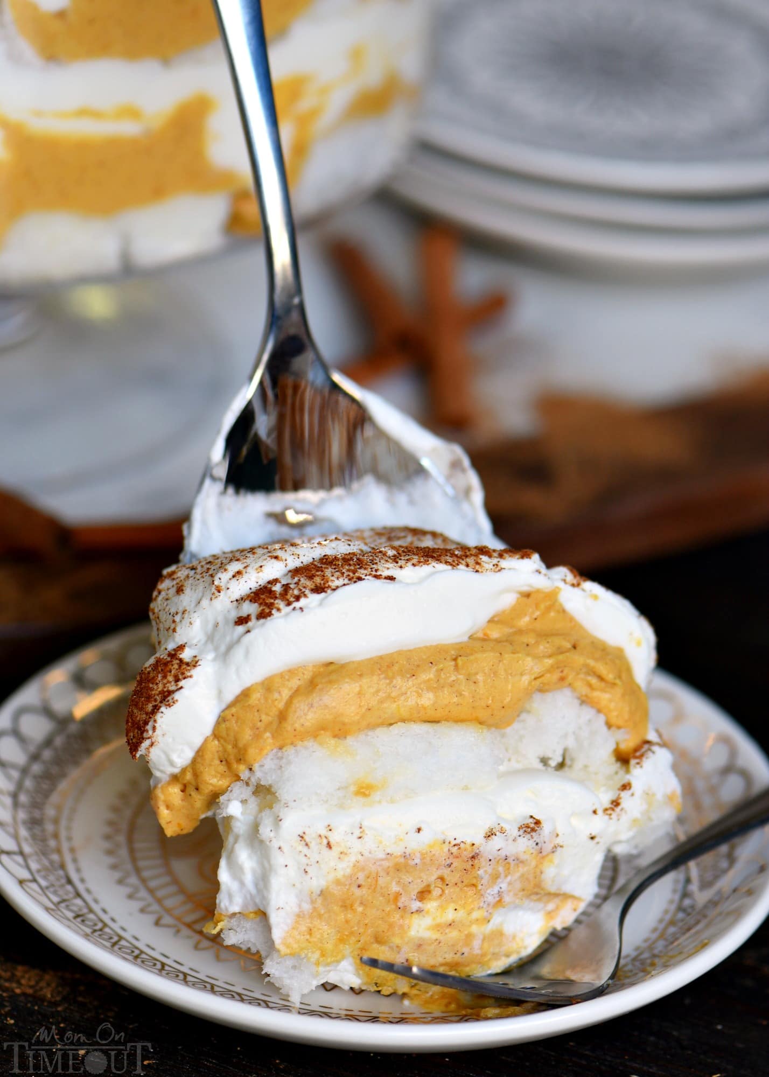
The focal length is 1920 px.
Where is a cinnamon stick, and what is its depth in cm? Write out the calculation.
Pixel: (446, 331)
Edge pixels: (435, 226), (454, 424)
Apparent size = √((454 - 435)² + (424 - 226)²) = 199 px
Real size ≈ 6.5 cm
Depth = focal length · real size / apparent size = 1920 · 6.5 / 199 = 62.7 cm
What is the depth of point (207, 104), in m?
0.471
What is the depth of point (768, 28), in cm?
68.0
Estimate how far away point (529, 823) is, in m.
0.358
